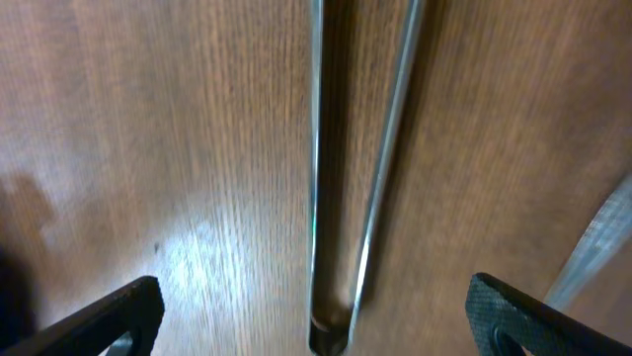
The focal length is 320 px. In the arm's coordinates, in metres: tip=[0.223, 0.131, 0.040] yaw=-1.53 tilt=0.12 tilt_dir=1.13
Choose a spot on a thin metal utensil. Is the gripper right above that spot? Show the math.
Thin metal utensil: at (328, 340)
Where the gripper would land: (327, 211)
Error right in the image: about 0.003 m
Error up in the image: about -0.080 m
Image right, in the arm's axes = (cos(yaw), sin(yaw)) = (cos(-1.53), sin(-1.53)) = (0.041, -0.999)
Image up, in the arm's axes = (-sin(yaw), cos(yaw)) = (0.999, 0.041)
Move = error right * image right + error up * image up = 0.003 * (0.041, -0.999) + (-0.080) * (0.999, 0.041) = (-0.080, -0.006) m
Target = tip + move = (0.223, 0.131) + (-0.080, -0.006) = (0.143, 0.125) m
Length of the move = sqrt((-0.080)^2 + (-0.006)^2) = 0.080 m
Lined up (within 0.02 m)? 0.080 >= 0.02, so no
